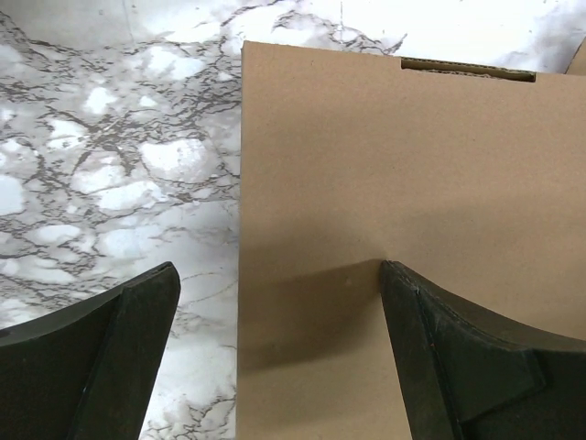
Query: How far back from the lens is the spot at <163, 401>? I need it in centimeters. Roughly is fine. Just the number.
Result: 21
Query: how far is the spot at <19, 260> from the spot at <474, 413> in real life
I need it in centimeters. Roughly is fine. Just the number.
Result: 21
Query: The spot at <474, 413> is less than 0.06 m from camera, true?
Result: No.
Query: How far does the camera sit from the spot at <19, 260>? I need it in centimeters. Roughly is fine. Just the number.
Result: 19
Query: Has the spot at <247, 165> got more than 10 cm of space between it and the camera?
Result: Yes.
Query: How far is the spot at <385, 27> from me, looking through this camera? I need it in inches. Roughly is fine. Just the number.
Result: 8
